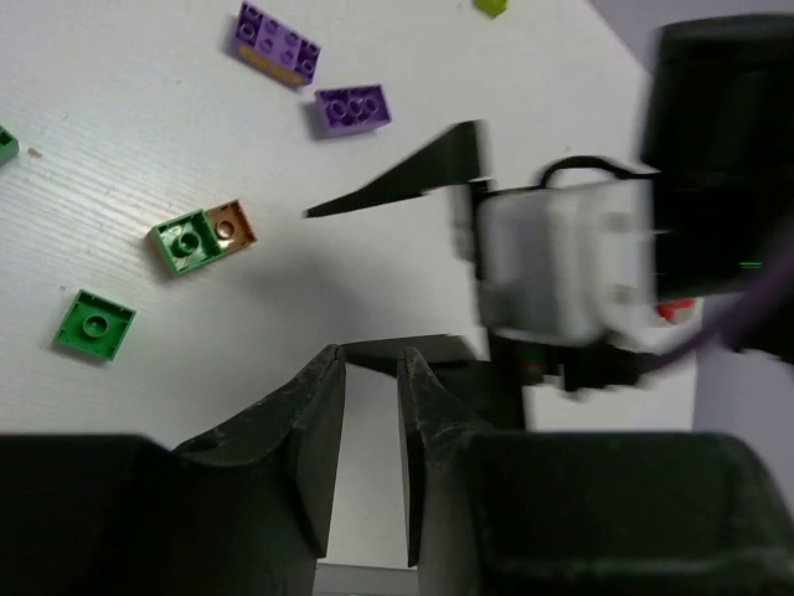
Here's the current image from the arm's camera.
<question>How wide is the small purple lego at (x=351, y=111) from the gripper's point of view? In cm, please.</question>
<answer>Approx. 4 centimeters</answer>
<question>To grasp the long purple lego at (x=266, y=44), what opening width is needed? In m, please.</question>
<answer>Approx. 0.04 meters</answer>
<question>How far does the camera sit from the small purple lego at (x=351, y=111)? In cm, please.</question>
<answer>Approx. 38 centimeters</answer>
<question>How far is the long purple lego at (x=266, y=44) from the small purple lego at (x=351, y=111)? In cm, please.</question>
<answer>Approx. 8 centimeters</answer>
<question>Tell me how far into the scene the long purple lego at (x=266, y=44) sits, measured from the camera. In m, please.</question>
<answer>Approx. 0.35 meters</answer>
